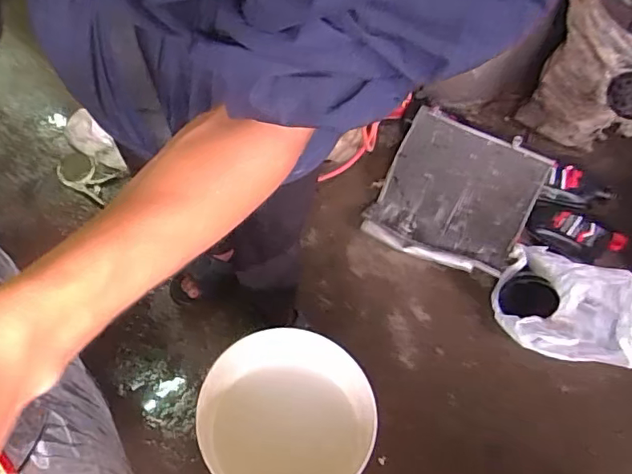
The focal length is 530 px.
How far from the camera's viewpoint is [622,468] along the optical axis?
1218 mm

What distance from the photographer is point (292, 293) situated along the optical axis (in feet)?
3.950

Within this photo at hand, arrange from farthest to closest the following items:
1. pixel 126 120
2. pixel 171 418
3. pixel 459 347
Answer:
pixel 459 347 > pixel 171 418 > pixel 126 120

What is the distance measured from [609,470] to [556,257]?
47.5cm

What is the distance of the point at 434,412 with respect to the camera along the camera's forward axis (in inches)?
49.68

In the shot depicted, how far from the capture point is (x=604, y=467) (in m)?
1.231

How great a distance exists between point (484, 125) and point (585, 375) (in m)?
0.681

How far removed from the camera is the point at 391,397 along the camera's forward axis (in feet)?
4.121

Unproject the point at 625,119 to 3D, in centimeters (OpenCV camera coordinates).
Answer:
(70.5, -26.9, 134.8)

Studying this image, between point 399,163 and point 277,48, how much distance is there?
48.66 inches

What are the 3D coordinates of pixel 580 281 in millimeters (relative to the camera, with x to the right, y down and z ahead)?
(575, 100, 1256)

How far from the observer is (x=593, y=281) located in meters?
1.244

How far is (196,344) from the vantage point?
123.7 cm

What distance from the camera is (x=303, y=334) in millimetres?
1001

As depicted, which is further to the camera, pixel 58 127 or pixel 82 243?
pixel 58 127

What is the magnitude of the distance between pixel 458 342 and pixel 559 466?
1.100ft

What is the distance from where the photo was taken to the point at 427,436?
48.69 inches

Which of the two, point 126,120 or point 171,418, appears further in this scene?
point 171,418

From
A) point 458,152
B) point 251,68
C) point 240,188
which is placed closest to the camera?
point 251,68

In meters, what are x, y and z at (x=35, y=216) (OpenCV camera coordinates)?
(-0.792, -0.061, 1.405)

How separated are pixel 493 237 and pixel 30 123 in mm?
1393

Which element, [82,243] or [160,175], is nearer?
[82,243]

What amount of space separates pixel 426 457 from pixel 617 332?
476 mm
